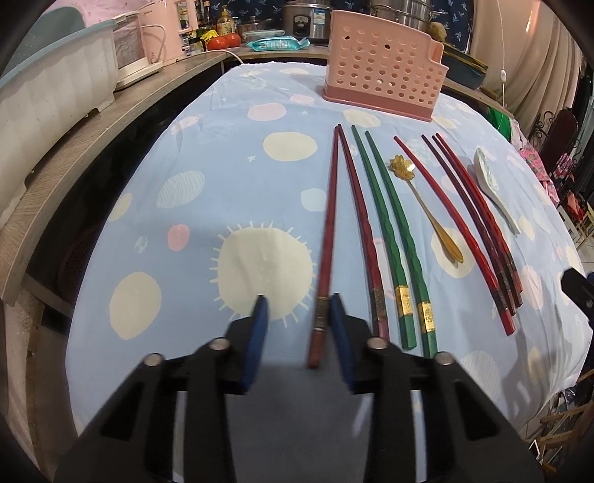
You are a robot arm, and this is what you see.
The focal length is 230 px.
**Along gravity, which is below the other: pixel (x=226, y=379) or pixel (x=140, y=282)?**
pixel (x=140, y=282)

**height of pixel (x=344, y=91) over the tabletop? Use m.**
about 0.016m

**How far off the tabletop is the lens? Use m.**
about 0.126m

